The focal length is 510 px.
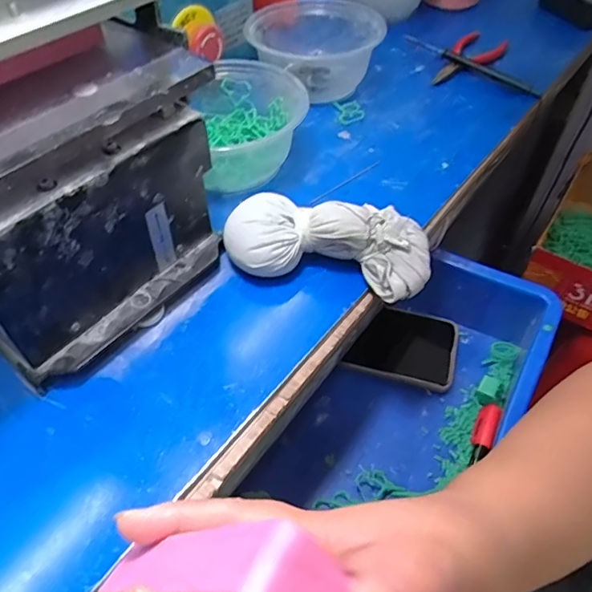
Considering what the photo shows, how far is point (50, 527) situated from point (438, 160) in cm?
39.5

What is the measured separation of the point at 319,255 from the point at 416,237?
69mm

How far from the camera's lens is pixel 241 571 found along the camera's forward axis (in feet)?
0.434

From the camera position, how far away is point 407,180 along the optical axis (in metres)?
0.436

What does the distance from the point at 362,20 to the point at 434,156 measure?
18.0 cm

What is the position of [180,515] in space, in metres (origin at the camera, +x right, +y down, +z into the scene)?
(-0.043, 0.082, 0.190)

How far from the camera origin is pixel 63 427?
29.0cm

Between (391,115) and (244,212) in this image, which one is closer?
(244,212)

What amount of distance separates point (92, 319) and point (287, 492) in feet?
0.652

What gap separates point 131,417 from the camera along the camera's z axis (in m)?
0.293

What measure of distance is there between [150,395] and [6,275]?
104 millimetres

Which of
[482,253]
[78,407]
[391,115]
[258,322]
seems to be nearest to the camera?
[78,407]

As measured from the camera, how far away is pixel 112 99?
0.229 meters

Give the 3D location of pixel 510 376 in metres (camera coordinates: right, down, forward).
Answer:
(0.193, 0.073, 0.458)

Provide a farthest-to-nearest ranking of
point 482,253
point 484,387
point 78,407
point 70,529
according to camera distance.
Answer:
point 482,253
point 484,387
point 78,407
point 70,529

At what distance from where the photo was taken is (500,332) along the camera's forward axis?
478mm

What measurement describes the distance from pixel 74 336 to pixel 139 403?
2.30 inches

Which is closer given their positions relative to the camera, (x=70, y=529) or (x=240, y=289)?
(x=70, y=529)

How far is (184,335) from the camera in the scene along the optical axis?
13.04 inches

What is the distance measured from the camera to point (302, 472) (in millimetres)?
404

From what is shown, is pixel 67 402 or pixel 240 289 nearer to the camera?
pixel 67 402

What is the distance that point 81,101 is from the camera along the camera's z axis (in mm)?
230

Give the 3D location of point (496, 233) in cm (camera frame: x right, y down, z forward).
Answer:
(41.8, -13.1, 106.3)
